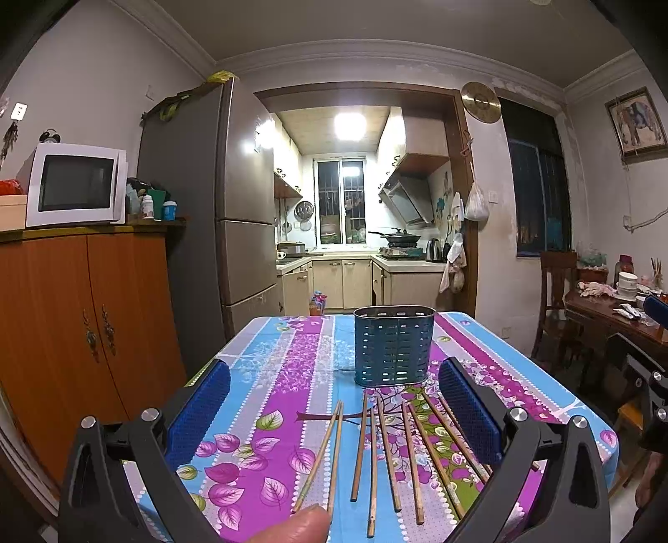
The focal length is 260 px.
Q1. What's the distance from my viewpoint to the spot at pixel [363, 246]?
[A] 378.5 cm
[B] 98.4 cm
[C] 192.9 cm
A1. [A] 378.5 cm

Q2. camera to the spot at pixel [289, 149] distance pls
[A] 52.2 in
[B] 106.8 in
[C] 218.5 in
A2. [B] 106.8 in

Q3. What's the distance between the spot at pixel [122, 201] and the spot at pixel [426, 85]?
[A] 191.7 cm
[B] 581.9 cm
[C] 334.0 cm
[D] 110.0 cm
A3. [A] 191.7 cm

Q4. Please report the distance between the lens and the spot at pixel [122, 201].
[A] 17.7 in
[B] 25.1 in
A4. [B] 25.1 in

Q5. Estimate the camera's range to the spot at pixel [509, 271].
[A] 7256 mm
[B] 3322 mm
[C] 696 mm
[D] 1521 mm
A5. [D] 1521 mm

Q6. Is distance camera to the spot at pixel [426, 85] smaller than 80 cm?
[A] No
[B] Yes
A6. [A] No

